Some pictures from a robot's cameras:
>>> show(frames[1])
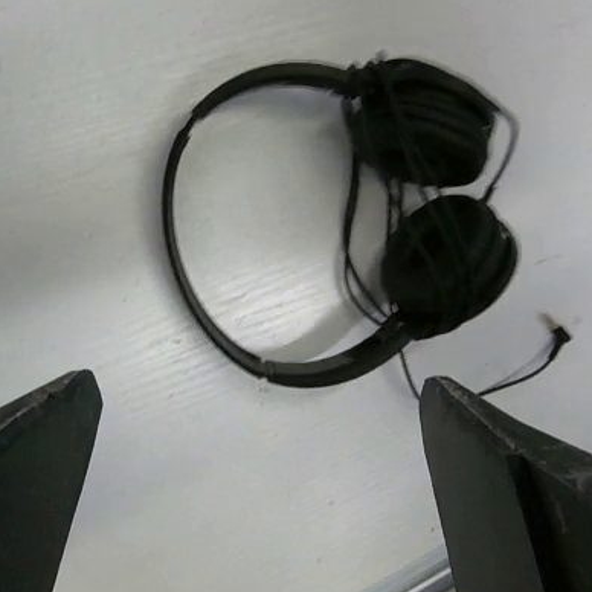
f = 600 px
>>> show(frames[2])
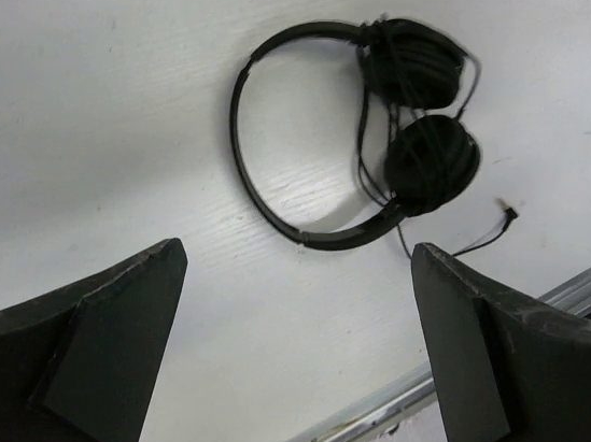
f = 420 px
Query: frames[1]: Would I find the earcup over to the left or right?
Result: right
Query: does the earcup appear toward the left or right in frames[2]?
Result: right
